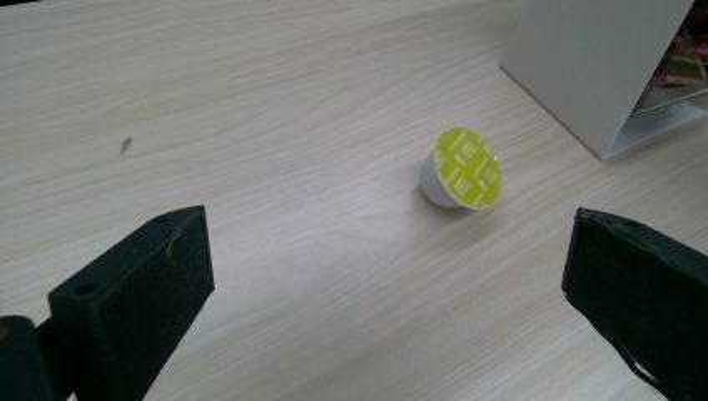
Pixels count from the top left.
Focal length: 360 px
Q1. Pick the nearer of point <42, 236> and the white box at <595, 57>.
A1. point <42, 236>

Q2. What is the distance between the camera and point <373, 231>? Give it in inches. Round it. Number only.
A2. 9

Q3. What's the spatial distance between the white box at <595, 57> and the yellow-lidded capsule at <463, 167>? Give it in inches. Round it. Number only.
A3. 5

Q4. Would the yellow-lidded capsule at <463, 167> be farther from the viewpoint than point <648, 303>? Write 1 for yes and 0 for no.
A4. 1

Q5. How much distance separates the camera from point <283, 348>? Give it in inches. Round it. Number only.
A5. 7

